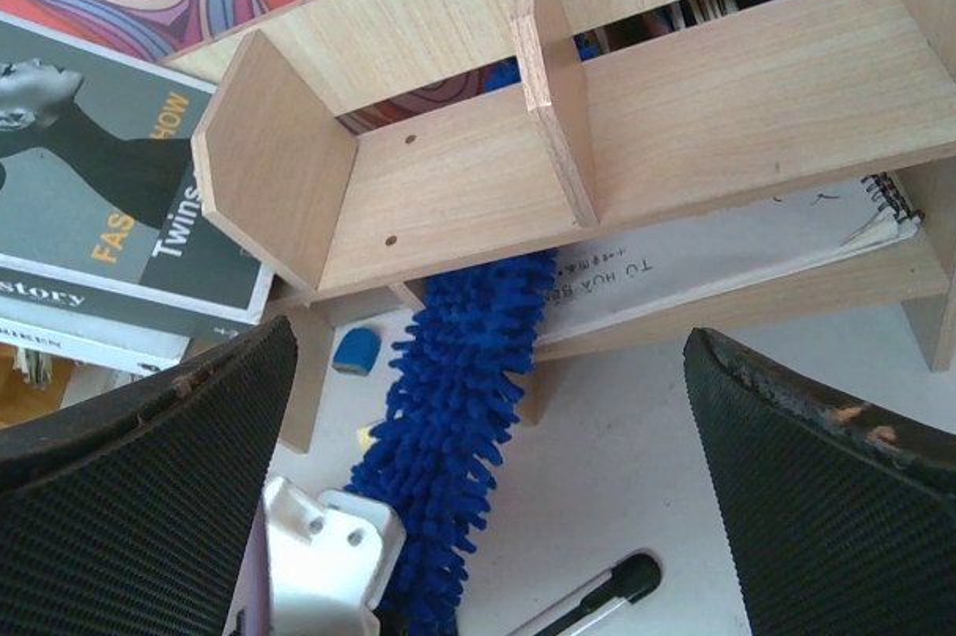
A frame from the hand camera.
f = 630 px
the white book at [107, 343] ahead of fingertips along the gripper's pointing direction	0.113 m
Euclidean distance to the spiral notebook from fingertips	0.314 m
the bookshelf at [860, 76] offset from gripper (L/R)	right by 0.190 m
L/R of the white book at [107, 343] w.r.t. gripper	left
